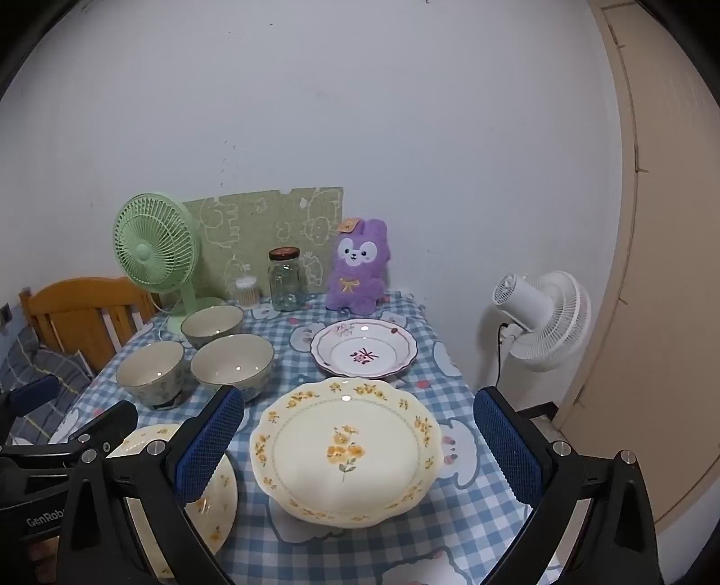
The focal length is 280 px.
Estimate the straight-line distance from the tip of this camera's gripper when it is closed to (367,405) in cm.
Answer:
24.4

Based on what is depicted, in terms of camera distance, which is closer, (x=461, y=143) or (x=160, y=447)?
(x=160, y=447)

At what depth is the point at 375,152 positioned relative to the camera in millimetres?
595

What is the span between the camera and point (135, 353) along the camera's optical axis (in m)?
0.348

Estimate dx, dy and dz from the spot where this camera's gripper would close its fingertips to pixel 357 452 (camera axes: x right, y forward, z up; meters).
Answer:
(-0.001, 0.165, -0.130)

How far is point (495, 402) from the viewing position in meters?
0.093

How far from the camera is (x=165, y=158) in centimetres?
51.8

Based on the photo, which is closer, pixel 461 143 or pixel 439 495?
pixel 439 495

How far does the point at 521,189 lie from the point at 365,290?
563 millimetres

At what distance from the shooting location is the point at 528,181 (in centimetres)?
64.9

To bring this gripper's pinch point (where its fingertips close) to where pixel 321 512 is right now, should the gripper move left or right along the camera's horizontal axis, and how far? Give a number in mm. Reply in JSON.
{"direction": "left", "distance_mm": 35}

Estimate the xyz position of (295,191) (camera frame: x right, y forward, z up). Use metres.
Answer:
(-0.150, 0.616, 0.286)

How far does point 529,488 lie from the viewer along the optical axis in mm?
60

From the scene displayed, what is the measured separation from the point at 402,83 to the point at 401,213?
0.354m

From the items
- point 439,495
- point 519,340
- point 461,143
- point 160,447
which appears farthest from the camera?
point 519,340

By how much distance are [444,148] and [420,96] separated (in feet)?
0.501

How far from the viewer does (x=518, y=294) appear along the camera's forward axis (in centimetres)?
58.8

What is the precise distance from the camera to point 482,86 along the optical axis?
1.701 ft

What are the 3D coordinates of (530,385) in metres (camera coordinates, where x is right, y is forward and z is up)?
(0.773, 1.034, -0.342)

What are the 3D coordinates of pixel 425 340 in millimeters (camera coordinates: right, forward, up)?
(129, 519, -59)

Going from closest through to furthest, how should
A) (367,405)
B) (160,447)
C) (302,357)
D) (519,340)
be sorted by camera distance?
(160,447), (367,405), (302,357), (519,340)

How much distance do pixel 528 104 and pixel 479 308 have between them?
68.6cm

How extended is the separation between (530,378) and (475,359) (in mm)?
377

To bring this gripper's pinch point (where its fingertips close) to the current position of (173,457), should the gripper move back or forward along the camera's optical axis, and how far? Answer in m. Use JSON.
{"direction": "back", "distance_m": 0.069}

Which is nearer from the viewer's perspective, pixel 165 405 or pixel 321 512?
pixel 321 512

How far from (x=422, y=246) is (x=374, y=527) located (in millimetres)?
645

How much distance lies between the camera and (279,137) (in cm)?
55.2
